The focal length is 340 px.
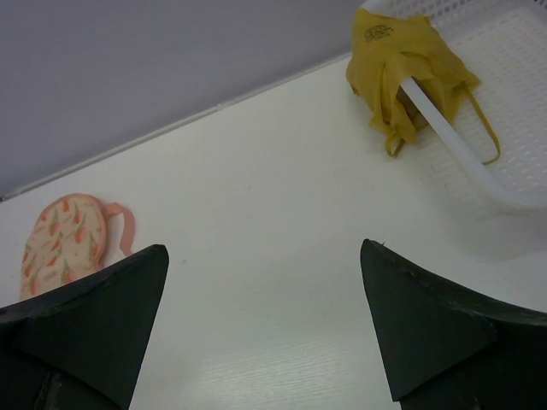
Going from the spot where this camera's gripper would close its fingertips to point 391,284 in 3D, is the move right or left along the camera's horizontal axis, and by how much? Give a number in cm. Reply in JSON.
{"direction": "right", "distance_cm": 4.4}

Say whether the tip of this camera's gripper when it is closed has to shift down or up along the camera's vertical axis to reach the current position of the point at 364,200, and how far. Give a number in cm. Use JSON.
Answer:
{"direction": "up", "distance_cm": 2.8}

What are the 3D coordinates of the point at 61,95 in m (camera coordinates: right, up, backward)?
(-0.367, 0.193, -0.575)

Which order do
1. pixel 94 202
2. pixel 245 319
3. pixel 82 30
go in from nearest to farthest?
1. pixel 245 319
2. pixel 82 30
3. pixel 94 202

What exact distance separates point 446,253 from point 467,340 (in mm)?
328

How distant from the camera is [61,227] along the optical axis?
596 mm

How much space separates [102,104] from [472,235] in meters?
0.614

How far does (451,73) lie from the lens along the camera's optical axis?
1.336 ft

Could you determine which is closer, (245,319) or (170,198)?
(245,319)

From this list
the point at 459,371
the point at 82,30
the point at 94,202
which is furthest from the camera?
the point at 94,202

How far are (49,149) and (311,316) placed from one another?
0.632 m

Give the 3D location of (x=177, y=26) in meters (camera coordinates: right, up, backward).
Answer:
(-0.146, 0.269, -0.499)

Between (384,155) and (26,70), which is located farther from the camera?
(26,70)

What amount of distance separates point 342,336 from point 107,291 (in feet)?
1.025

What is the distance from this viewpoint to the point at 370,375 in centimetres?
33.4

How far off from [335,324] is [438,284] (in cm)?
29.7

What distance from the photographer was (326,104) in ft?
1.733

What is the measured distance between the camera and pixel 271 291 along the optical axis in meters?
0.417

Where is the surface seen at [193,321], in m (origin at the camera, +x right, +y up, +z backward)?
(-0.106, -0.148, -0.437)

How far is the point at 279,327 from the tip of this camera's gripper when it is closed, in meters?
0.271

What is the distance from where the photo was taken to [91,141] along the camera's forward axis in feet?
2.213

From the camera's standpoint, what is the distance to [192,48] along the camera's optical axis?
0.531 metres

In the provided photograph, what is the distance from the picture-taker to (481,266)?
0.342 m

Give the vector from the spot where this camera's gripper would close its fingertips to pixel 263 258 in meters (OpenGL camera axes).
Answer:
(-0.010, -0.047, -0.294)

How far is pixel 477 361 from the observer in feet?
0.212

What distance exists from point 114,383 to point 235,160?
0.465m

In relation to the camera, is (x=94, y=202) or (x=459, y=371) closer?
(x=459, y=371)
